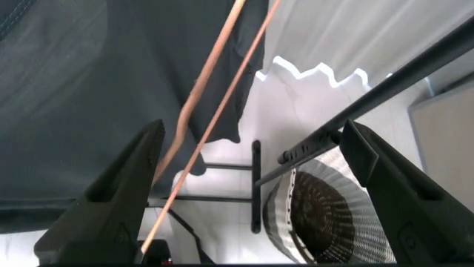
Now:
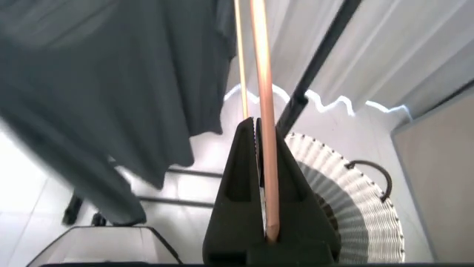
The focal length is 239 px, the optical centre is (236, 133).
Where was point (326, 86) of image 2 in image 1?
[342, 61]
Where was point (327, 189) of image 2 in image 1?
[343, 185]
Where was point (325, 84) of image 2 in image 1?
[341, 59]
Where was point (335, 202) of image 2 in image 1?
[351, 196]
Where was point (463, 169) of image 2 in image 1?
out of view
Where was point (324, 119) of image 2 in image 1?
[337, 95]
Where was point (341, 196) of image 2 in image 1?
[357, 193]
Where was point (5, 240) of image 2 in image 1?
[18, 243]
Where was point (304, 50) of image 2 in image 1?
[320, 23]
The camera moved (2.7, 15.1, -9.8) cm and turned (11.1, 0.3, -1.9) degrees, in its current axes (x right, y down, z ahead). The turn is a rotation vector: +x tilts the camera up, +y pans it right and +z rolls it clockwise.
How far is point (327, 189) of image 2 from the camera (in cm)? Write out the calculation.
Match in image 1: (343, 185)
Lens distortion: small
Without the rotation = (343, 185) rotated by (-11.1, -0.3, 1.9) degrees = (346, 240)
Shift in y = 240 - 189 = 51 px
Pixels from centre = 240 - 133 = 107 px
Depth = (focal length * move down - pixels from centre * move ahead) / shift = (239 * 15.1 - 107 * (-9.8)) / 51 = (3608.9 - (-1048.6)) / 51 = 4657.5 / 51 = 91.3 cm
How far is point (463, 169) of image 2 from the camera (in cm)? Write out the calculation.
Match in image 1: out of view, so can't triangulate
Estimated depth ~ 102.2 cm
